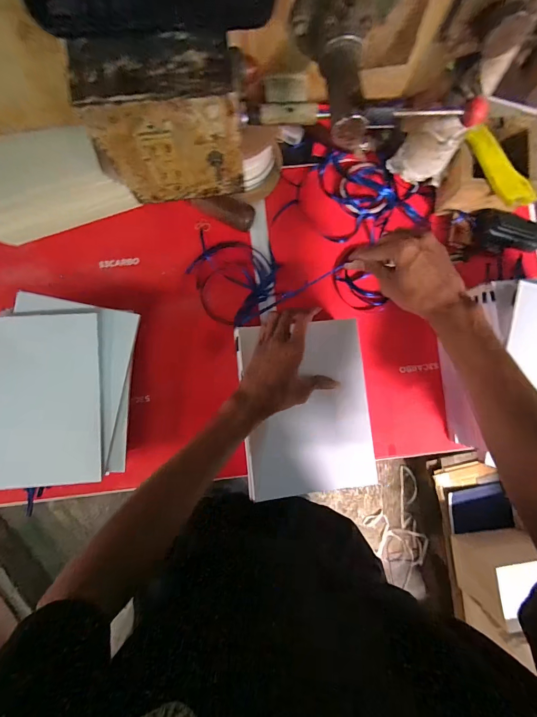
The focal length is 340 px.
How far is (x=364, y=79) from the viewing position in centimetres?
36.3

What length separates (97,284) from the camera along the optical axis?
0.565 meters

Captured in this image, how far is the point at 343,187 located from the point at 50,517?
145.4cm

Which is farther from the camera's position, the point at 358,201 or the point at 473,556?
the point at 473,556

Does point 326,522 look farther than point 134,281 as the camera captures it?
No

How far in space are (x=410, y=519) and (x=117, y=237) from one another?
1.328 m

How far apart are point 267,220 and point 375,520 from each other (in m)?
1.176

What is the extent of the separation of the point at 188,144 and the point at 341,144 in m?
0.326

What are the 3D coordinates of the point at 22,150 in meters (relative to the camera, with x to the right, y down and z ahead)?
(-0.341, -0.288, 0.465)

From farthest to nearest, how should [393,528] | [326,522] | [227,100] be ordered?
[393,528], [326,522], [227,100]

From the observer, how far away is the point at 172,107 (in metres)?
0.254

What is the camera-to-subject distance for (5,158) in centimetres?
46.3

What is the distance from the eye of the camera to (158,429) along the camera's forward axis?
567 mm

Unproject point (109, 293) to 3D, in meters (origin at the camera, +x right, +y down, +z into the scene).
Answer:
(-0.270, -0.110, 0.570)

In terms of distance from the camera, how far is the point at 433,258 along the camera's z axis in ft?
1.151

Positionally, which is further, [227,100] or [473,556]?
[473,556]

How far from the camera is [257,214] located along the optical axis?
55.4cm

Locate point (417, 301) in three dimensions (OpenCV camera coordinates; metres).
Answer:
(0.160, -0.061, 0.360)

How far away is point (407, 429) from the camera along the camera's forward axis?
539 mm

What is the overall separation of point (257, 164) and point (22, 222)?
1.222 ft

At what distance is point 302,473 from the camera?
45.6 cm

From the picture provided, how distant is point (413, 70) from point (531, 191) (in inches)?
10.23

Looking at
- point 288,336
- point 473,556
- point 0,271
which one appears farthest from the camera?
point 473,556
